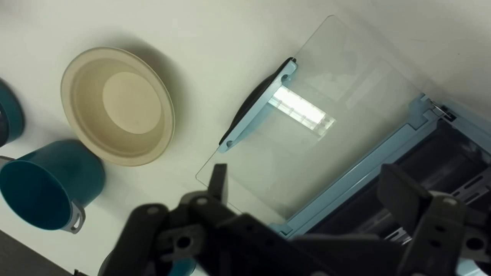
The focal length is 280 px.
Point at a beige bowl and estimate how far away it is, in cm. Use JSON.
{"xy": [118, 108], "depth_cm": 40.2}
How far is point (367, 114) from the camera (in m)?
0.334
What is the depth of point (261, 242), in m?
0.086
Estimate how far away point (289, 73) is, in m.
0.289
